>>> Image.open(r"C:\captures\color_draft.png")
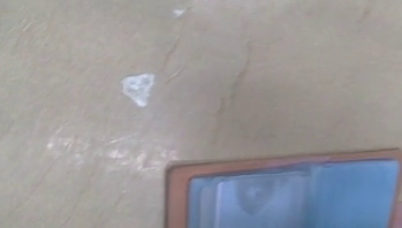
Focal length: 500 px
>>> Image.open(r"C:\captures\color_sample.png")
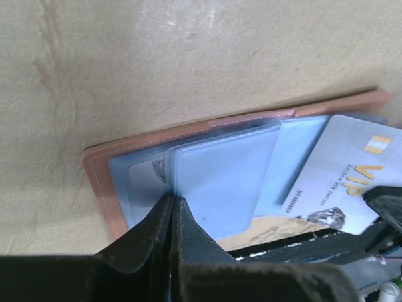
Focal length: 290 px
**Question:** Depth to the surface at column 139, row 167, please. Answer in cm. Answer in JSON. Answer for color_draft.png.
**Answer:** {"estimate_cm": 26.7}

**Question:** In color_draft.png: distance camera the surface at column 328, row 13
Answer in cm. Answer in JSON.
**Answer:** {"estimate_cm": 27.4}

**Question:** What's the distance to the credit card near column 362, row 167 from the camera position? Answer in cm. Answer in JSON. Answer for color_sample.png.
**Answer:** {"estimate_cm": 15.9}

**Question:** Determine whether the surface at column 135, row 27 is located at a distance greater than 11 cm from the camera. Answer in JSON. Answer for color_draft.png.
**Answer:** {"estimate": true}

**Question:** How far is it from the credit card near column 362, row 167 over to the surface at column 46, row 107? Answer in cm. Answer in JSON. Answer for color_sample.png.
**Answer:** {"estimate_cm": 15.7}

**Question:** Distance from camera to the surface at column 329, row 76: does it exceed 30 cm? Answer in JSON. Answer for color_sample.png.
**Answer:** {"estimate": false}

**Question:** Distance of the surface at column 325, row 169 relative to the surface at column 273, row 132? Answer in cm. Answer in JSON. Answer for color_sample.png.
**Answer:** {"estimate_cm": 5.0}

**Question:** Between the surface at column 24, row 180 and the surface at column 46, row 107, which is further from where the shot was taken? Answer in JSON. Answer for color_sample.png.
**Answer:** {"estimate": "surface at column 24, row 180"}

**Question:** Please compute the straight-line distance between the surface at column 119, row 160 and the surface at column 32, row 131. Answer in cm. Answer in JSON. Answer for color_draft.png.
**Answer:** {"estimate_cm": 4.5}

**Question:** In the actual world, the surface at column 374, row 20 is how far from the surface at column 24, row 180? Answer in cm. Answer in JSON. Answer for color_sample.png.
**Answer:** {"estimate_cm": 16.4}

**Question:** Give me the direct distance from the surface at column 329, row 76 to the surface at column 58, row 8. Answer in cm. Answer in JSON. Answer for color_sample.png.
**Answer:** {"estimate_cm": 11.8}

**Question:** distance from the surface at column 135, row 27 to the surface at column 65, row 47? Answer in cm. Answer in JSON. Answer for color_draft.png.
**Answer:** {"estimate_cm": 3.4}

